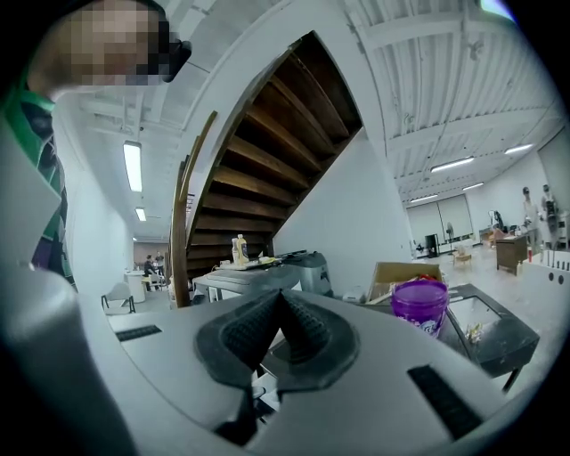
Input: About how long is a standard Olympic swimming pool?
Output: An Olympic swimming pool is 50 metres long.
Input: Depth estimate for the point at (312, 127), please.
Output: It's roughly 3.7 ft from the lens.
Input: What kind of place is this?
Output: A large white indoor workspace
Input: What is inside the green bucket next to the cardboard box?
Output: The bucket is purple, not green
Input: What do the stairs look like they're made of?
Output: Dark wood
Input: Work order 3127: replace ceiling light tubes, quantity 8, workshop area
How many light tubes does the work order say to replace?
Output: 8 light tubes
